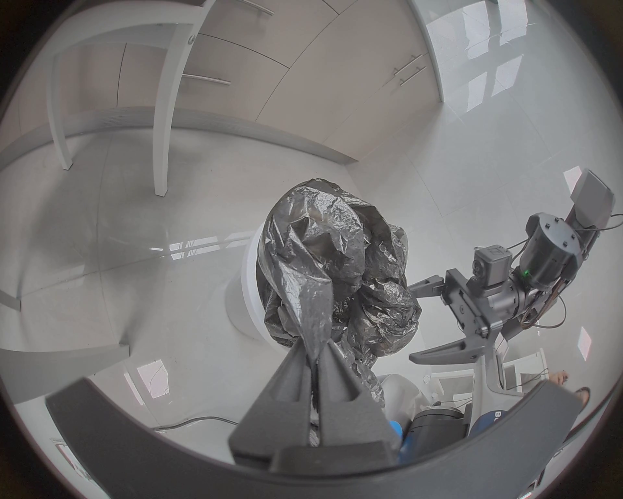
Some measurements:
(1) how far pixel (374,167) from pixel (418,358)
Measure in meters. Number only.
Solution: 1.136
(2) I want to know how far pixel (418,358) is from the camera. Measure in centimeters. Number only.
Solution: 11.9
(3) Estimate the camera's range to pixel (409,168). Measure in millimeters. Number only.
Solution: 862
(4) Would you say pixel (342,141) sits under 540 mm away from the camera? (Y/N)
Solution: N
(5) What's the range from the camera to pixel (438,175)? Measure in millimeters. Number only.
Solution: 765
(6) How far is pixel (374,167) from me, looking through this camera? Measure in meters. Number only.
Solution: 1.000
